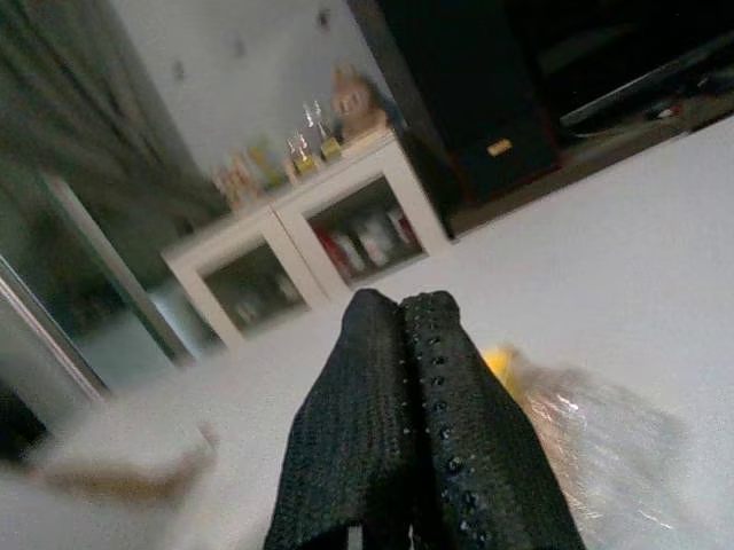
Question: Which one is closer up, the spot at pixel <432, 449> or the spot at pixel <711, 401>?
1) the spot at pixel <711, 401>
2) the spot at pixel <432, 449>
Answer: 2) the spot at pixel <432, 449>

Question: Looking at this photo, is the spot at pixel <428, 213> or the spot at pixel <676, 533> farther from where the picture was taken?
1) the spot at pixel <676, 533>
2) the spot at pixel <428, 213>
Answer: 2) the spot at pixel <428, 213>

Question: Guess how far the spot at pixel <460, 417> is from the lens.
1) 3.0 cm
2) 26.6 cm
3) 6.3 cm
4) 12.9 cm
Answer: 3) 6.3 cm

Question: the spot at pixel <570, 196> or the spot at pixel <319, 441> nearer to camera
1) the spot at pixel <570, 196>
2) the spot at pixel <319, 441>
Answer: 2) the spot at pixel <319, 441>

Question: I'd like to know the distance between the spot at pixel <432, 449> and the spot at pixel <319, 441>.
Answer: 1.5 cm

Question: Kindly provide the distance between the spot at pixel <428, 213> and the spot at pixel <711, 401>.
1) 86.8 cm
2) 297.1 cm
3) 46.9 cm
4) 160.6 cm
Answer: 1) 86.8 cm

